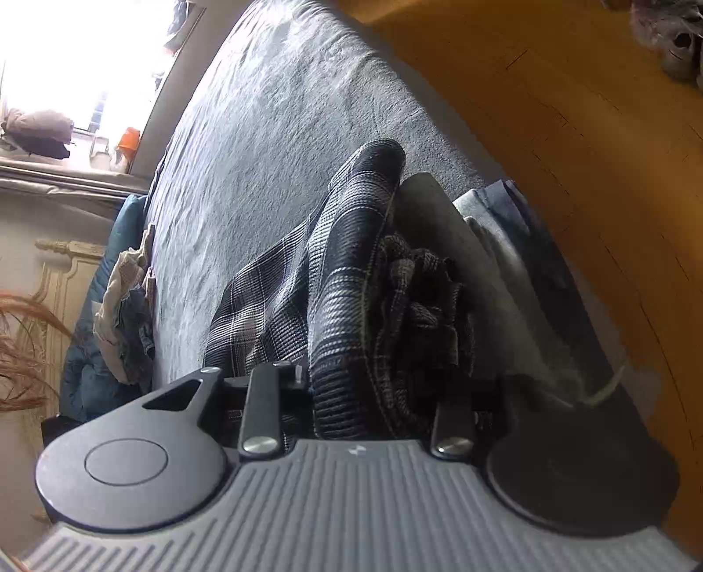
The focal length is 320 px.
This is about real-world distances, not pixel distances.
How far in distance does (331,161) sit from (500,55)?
0.827m

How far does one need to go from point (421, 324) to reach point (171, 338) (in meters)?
0.899

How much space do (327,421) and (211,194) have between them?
703 millimetres

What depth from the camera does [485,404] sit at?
0.080 m

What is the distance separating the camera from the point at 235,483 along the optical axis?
1.84 inches

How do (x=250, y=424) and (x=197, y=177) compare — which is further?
(x=197, y=177)

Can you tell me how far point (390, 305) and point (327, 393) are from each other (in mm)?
32

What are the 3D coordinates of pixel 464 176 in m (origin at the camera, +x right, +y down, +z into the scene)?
(0.100, -0.091, 0.276)

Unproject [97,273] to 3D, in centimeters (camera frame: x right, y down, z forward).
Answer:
(-143.2, -2.3, 142.1)

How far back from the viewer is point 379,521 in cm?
4.0

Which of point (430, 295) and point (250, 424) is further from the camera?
point (430, 295)

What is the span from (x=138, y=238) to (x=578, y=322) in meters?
1.852

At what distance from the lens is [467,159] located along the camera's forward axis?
0.928ft

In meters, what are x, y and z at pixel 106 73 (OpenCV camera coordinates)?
(-2.220, -1.834, 1.866)

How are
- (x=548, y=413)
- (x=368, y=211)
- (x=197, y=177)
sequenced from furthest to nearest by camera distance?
(x=197, y=177) → (x=368, y=211) → (x=548, y=413)

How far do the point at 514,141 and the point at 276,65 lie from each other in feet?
2.024

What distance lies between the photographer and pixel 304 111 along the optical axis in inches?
18.18

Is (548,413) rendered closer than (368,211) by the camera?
Yes

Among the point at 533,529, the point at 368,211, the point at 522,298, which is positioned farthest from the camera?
the point at 522,298

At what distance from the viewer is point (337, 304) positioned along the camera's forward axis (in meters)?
0.087

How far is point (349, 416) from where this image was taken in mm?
82

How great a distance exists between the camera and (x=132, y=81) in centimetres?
205.2

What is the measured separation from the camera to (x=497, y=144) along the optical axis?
77.5cm
